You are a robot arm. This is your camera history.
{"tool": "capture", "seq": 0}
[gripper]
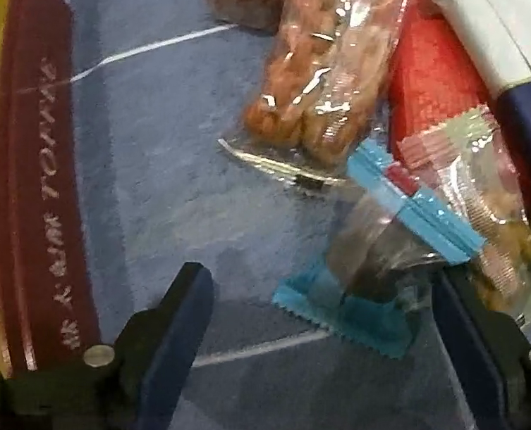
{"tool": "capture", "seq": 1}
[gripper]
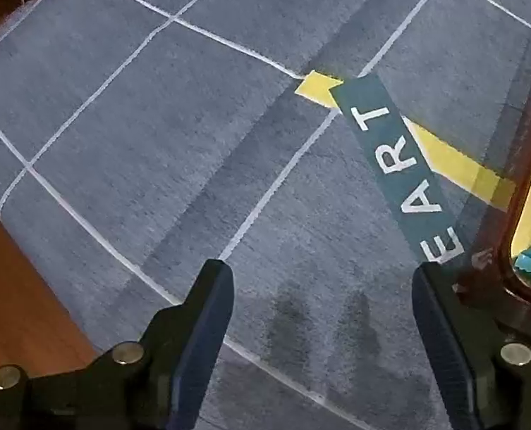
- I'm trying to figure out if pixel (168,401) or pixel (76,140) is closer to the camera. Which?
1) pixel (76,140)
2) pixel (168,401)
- 2) pixel (168,401)
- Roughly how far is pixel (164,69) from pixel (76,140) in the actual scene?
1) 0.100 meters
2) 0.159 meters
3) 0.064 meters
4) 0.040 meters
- 3) 0.064 meters
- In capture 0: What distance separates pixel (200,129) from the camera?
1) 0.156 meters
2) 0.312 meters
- 1) 0.156 meters
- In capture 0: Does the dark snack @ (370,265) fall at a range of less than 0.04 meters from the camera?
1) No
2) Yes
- 1) No
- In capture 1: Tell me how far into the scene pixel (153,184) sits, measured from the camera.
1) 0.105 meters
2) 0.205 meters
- 2) 0.205 meters
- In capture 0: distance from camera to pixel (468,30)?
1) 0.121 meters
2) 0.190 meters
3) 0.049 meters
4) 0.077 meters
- 1) 0.121 meters
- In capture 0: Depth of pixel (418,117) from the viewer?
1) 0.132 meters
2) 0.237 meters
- 1) 0.132 meters
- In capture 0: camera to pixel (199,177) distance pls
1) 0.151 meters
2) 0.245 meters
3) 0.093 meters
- 1) 0.151 meters
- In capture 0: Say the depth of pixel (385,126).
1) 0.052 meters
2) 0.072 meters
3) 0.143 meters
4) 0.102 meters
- 3) 0.143 meters
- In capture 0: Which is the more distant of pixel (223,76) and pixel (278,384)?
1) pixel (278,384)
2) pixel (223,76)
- 2) pixel (223,76)
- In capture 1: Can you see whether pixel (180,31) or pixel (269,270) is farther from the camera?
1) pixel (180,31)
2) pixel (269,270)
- 1) pixel (180,31)
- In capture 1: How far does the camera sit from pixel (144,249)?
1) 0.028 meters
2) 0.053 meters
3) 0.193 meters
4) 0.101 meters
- 3) 0.193 meters
